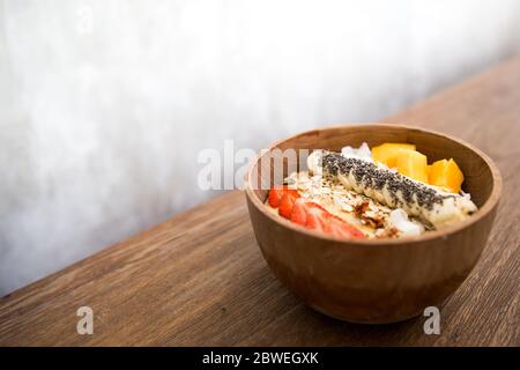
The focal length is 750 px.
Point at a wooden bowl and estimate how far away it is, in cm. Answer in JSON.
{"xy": [374, 260], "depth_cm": 38.0}
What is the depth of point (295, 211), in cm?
43.3
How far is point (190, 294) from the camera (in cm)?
46.1
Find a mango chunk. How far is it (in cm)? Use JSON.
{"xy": [390, 153], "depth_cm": 49.1}
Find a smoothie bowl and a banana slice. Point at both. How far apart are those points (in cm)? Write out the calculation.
Smoothie bowl: at (372, 216), depth ≈ 43.5 cm
Banana slice: at (393, 189), depth ≈ 44.6 cm
Gap in the image plane ≈ 2.1 cm
Depth gap = 44.6 - 43.5 = 1.1 cm
Straight-line distance = sqrt(gap in the image plane^2 + depth gap^2) = sqrt(2.1^2 + 1.1^2) = 2.4 cm
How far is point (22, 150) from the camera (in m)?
0.525
